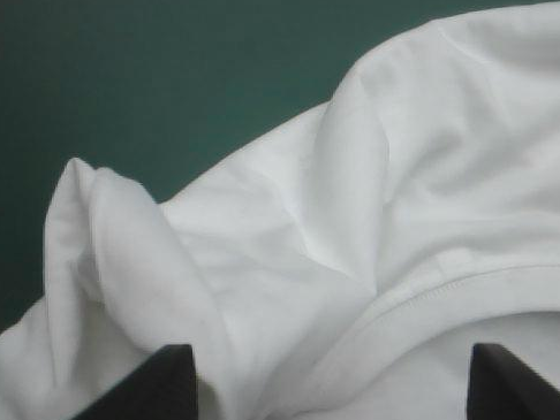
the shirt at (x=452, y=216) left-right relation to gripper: Right
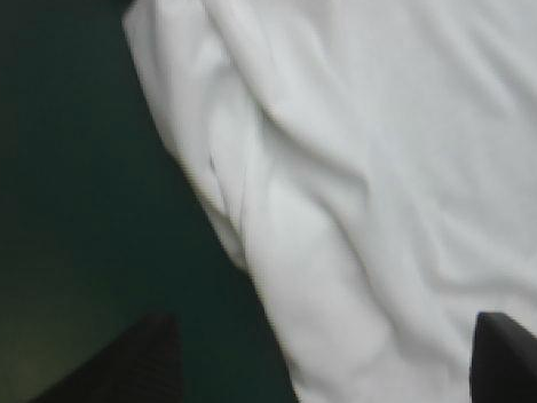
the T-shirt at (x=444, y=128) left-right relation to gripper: Right
